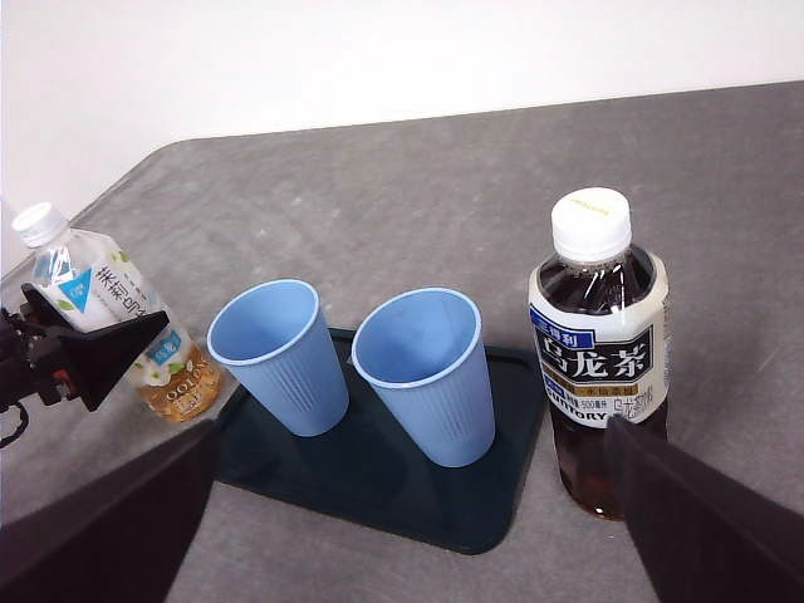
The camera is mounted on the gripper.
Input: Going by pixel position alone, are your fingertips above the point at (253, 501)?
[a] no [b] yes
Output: [b] yes
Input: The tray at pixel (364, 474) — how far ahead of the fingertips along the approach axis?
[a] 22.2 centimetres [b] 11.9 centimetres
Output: [a] 22.2 centimetres
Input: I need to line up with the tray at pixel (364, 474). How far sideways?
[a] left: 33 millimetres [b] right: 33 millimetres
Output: [a] left: 33 millimetres
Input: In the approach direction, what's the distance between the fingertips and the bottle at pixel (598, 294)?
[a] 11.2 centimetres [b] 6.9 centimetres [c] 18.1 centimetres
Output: [a] 11.2 centimetres
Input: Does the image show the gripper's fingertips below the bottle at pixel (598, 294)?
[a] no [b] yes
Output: [b] yes
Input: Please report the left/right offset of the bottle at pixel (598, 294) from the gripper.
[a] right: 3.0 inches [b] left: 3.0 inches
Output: [a] right: 3.0 inches
